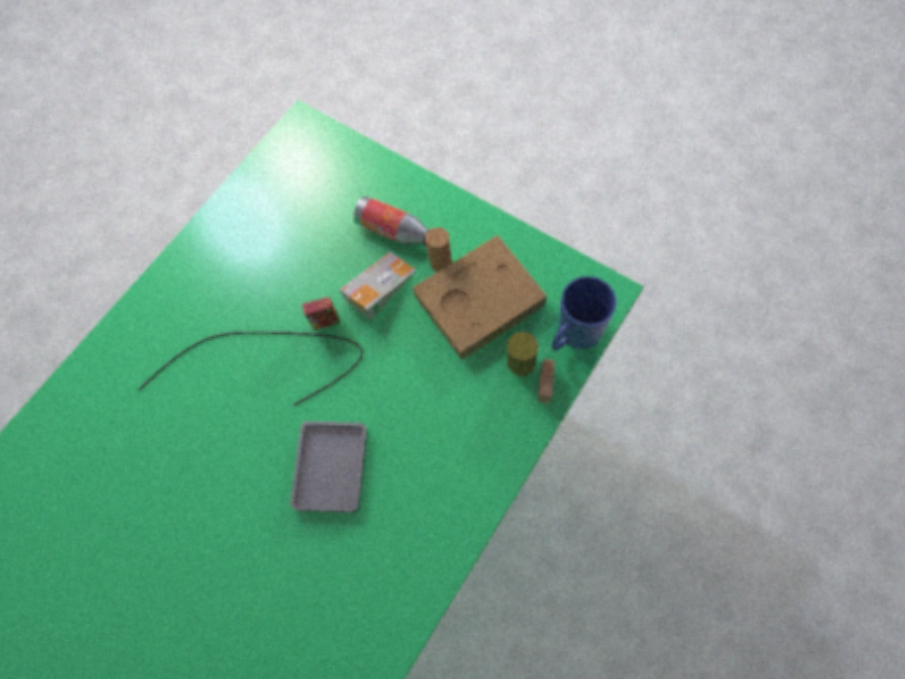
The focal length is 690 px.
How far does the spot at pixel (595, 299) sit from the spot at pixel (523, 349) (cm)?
~15.6 cm
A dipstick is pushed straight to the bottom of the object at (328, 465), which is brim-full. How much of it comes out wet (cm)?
~1.5 cm
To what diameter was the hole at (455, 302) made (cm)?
~4.9 cm
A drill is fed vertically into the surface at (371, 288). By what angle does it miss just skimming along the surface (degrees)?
~69°
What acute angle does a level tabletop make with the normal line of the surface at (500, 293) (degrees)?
~90°
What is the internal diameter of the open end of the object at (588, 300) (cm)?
~7.9 cm
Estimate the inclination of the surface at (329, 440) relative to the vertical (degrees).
~90°
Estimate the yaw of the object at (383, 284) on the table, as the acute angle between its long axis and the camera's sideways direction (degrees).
~52°
